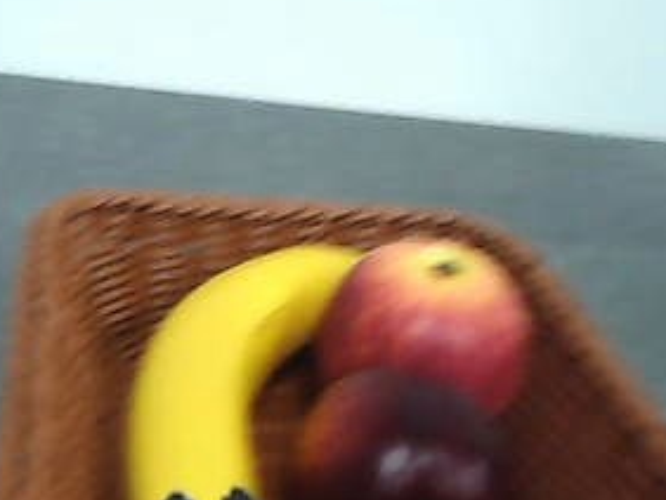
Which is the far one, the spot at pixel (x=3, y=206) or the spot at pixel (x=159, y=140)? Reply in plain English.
The spot at pixel (x=159, y=140) is further away.
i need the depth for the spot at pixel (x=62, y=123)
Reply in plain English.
That's 63.7 cm.
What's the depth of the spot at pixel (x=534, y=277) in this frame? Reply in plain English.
40.8 cm or so.
